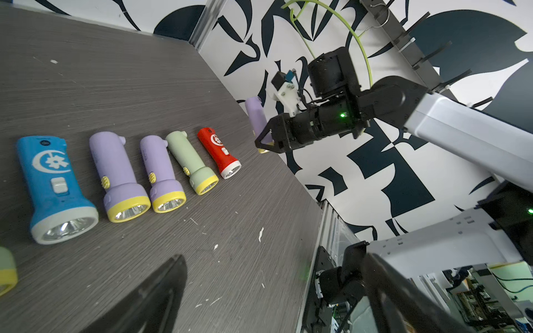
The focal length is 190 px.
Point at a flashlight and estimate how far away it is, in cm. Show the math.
Pixel: (126, 201)
Edges: (105, 131), (132, 218)
Apparent span = √((132 − 105)² + (218 − 131)²) = 91 px
Actual span ≈ 12.2 cm
Distance = focal length × actual span ÷ apparent span = 190 × 12.2 ÷ 91 = 25.5 cm
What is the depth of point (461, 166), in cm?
52.6
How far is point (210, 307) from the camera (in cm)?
27.4
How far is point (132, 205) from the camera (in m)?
0.234
